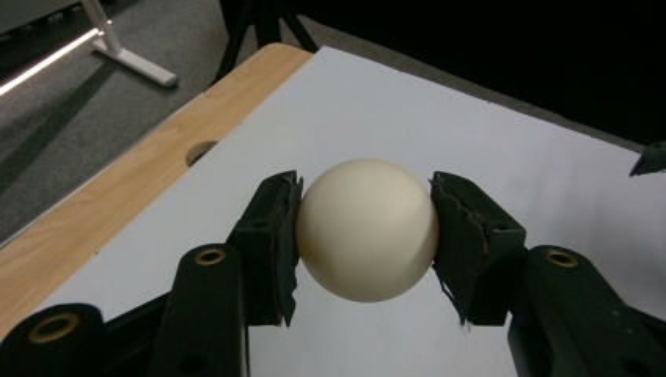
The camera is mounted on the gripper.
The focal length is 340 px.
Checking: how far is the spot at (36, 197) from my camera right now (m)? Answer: Maybe 1.094 m.
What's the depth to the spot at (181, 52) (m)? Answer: It's about 1.574 m away.
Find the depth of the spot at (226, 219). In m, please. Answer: Roughly 0.330 m.
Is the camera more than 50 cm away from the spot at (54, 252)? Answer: No
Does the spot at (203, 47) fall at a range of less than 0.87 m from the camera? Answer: No
